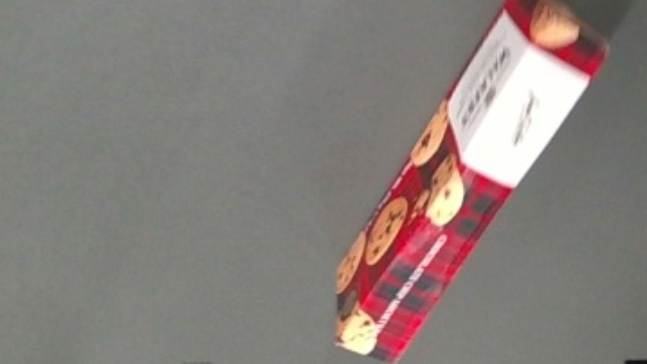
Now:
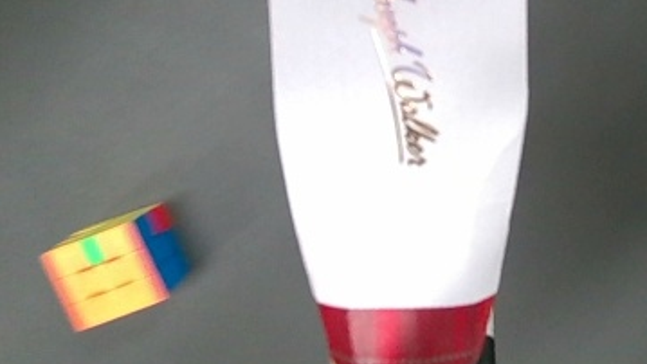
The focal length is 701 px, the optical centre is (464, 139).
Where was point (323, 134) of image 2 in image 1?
out of view
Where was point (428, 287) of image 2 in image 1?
moved
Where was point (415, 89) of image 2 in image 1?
moved
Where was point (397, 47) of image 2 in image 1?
moved
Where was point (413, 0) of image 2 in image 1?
moved
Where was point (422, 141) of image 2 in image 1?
moved
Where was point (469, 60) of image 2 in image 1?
out of view
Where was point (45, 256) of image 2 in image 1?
out of view
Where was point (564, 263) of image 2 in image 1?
out of view
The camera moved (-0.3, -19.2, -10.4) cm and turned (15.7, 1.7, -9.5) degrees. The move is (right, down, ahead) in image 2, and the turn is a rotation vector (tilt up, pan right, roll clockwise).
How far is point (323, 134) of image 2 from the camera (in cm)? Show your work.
In image 1: out of view, so can't triangulate
Estimated depth: about 11.5 cm
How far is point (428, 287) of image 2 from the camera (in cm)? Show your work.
In image 1: it moved, so can't triangulate
Estimated depth: about 12.1 cm
